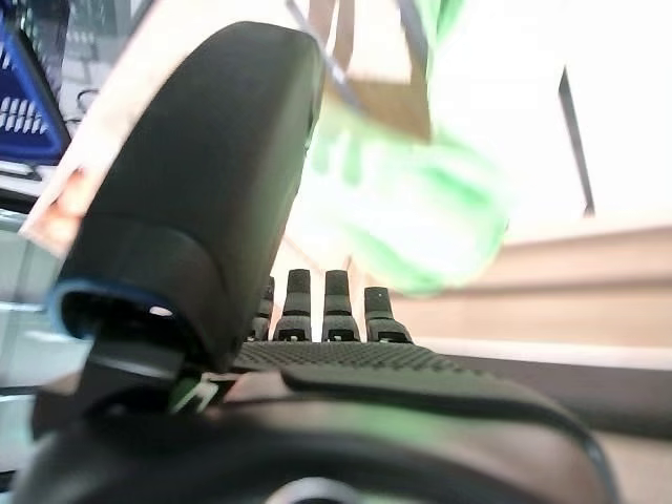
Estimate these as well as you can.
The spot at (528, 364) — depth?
285 mm.
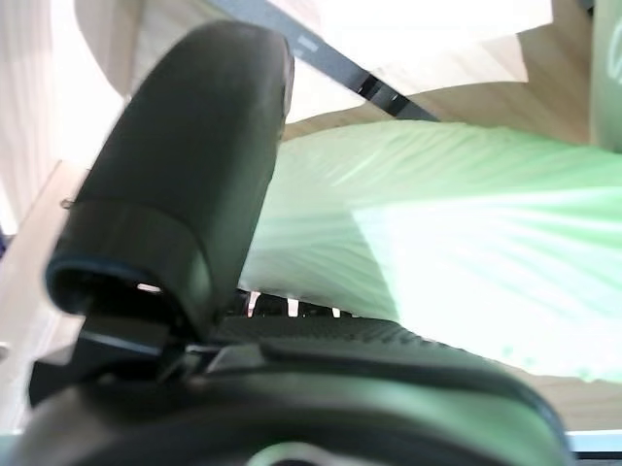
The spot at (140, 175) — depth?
56 mm.
